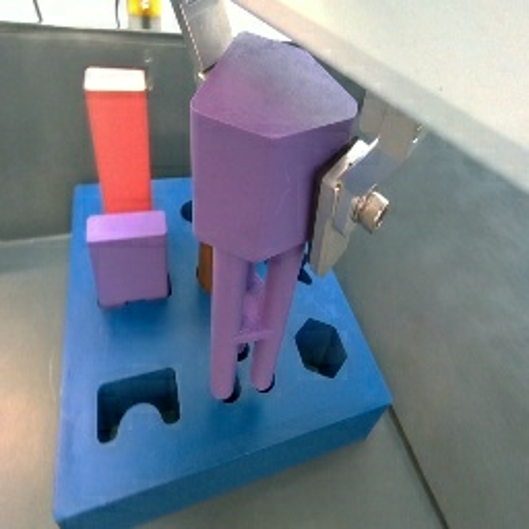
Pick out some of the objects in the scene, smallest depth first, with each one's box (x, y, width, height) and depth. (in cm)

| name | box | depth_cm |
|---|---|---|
| blue peg board | [54, 178, 337, 351] | 19.3 |
| red rectangular block | [85, 68, 66, 145] | 22.9 |

